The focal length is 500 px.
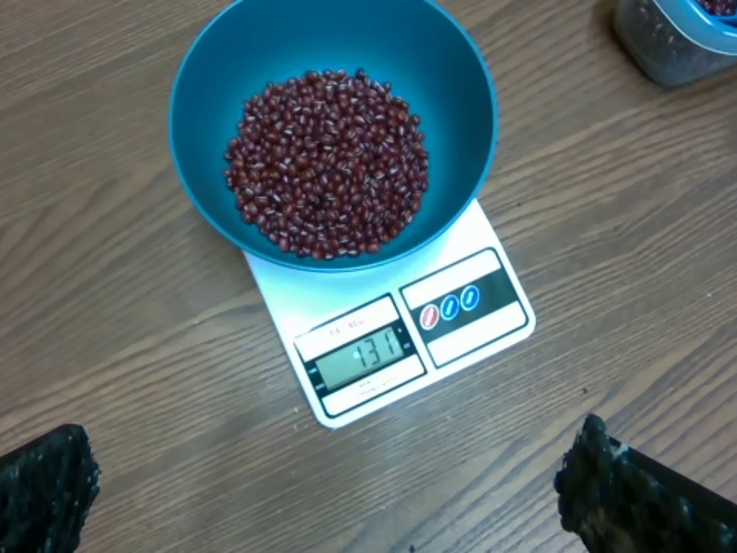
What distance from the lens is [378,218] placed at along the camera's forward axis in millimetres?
298

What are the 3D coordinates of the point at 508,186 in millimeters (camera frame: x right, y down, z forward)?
(99, -64, 360)

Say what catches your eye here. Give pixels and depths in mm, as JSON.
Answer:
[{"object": "white scale", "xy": [461, 346], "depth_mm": 319}, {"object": "table", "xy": [31, 307], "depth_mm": 324}, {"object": "display", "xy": [364, 357], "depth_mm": 312}, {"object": "bright blue bowl", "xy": [450, 92], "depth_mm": 292}]

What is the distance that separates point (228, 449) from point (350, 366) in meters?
0.10

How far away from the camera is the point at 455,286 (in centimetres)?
32.2

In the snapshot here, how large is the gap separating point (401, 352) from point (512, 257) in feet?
0.34

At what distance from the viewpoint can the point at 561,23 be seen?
1.287 ft

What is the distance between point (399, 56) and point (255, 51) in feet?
0.29

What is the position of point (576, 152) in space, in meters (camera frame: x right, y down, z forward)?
(0.150, -0.089, 0.369)

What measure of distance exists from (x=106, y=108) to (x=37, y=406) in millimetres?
217

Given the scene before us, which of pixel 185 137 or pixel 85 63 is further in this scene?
pixel 85 63

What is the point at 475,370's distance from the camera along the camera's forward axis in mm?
331

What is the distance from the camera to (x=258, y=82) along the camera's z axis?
30.8cm

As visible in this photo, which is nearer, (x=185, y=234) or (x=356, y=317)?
(x=356, y=317)

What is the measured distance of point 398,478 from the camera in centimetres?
31.4

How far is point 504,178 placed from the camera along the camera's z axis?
36.1cm

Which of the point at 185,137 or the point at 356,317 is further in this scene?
the point at 356,317

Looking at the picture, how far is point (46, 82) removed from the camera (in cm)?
36.2
